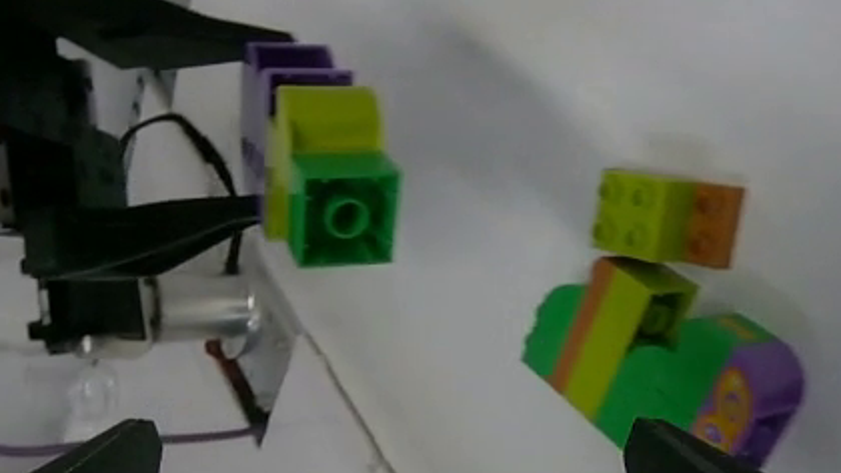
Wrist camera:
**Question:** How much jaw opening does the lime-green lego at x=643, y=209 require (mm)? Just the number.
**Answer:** 35

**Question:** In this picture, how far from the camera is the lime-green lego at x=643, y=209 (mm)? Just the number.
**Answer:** 300

